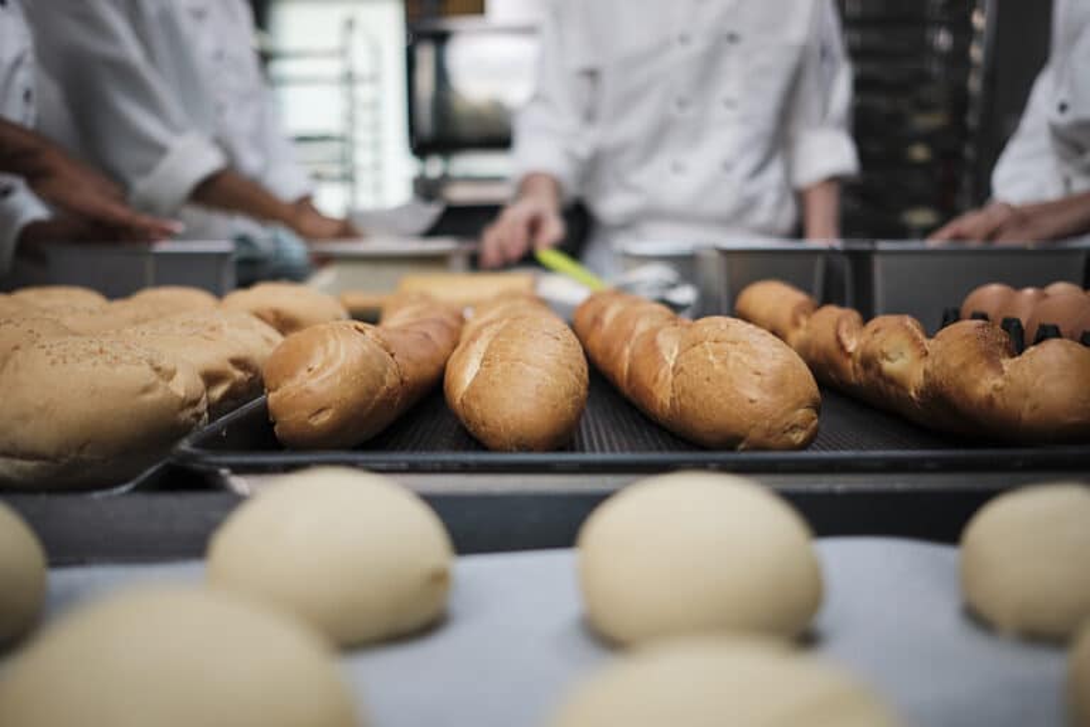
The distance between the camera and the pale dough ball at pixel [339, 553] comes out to 0.52 m.
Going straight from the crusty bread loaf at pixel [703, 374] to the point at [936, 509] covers 0.14 m.
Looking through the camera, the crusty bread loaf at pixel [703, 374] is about 0.65 m away.
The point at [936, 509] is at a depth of 0.58 m.
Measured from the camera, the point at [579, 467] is 0.58 m away.
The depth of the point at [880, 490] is 0.57 m.
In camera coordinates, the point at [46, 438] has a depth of 0.60 m.
